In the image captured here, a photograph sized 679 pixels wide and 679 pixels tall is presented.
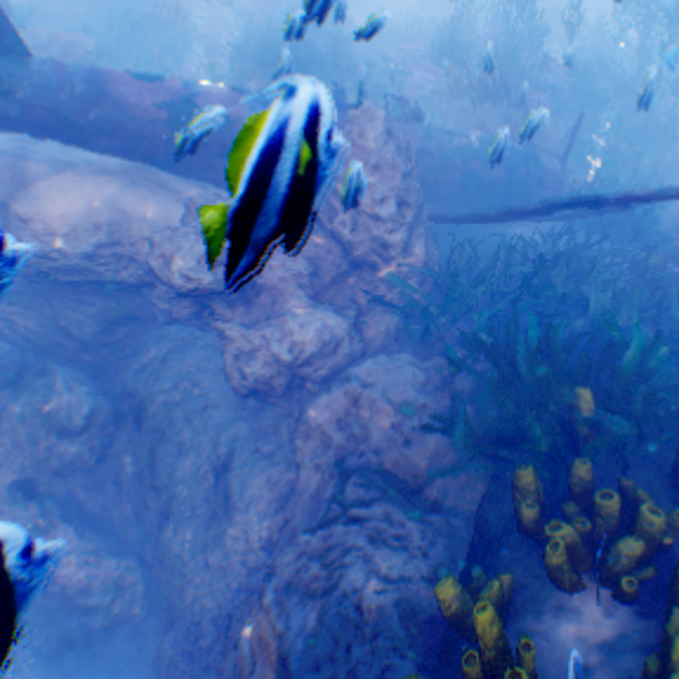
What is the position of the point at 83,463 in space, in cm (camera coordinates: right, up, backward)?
(-314, -153, -1070)

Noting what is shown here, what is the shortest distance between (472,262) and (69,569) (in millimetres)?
6590

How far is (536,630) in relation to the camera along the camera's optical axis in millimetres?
4630

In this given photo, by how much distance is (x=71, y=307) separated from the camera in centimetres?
1119

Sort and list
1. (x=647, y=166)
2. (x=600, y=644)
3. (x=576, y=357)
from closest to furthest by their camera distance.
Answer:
(x=600, y=644) < (x=576, y=357) < (x=647, y=166)

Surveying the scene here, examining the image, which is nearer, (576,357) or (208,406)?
(576,357)

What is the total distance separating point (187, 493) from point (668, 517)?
6.13 metres

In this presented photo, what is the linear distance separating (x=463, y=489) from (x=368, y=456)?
1.03 m

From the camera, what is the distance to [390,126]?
9.31m

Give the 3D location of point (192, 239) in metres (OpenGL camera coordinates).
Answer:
(-1.48, 1.10, -8.39)

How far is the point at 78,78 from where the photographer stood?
961 centimetres

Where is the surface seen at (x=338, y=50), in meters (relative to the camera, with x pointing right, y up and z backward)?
(0.08, 9.54, -24.52)

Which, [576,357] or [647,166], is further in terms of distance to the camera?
[647,166]

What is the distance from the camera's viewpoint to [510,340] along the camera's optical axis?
8152mm

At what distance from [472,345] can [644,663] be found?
4.76 m

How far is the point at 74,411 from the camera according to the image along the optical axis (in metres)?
10.4

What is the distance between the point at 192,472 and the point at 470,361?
3699mm

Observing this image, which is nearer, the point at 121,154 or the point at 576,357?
the point at 576,357

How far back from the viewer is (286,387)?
914cm

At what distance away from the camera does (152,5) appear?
22.5 meters

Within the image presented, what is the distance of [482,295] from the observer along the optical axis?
998 cm

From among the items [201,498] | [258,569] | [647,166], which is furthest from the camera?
[647,166]

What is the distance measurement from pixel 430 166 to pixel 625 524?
7965mm
